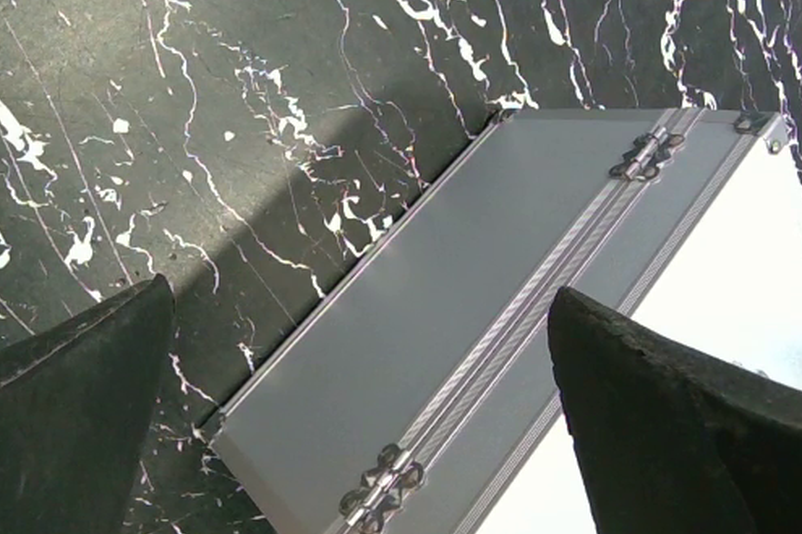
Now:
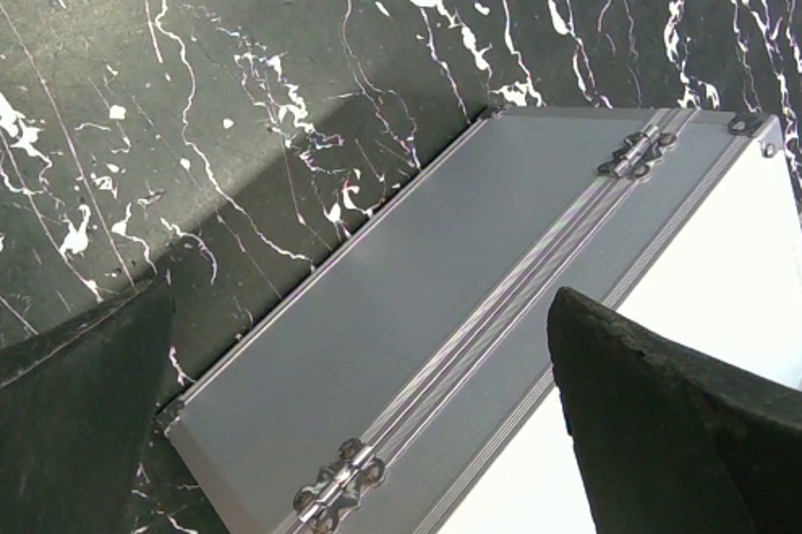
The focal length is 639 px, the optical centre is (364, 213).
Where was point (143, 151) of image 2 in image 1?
[146, 163]
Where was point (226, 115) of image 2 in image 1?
[227, 128]
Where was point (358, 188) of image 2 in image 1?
[358, 198]
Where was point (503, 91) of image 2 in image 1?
[500, 101]
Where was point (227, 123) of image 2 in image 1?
[228, 136]
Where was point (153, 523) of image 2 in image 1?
[157, 531]
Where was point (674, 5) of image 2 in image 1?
[670, 15]
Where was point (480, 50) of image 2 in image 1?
[477, 62]
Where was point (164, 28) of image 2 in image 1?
[166, 43]
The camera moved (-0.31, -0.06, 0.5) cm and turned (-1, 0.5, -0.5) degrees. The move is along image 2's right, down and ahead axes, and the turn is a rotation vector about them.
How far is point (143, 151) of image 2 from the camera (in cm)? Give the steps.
Same point in image 1: (146, 163)
Lens distortion: small
With the camera's turn undone = (146, 163) rotated by (1, -0.5, 0.5) degrees = (140, 150)
Shift in x = 140 - 143 = -3 px, too small to triangulate
Depth ~ 27.3 cm
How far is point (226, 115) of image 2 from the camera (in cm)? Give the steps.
Same point in image 1: (227, 128)
Lens distortion: small
With the camera's turn undone = (227, 128) rotated by (1, -0.5, 0.5) degrees = (222, 115)
Shift in x = 222 - 226 = -4 px, too small to triangulate
Depth ~ 29.1 cm
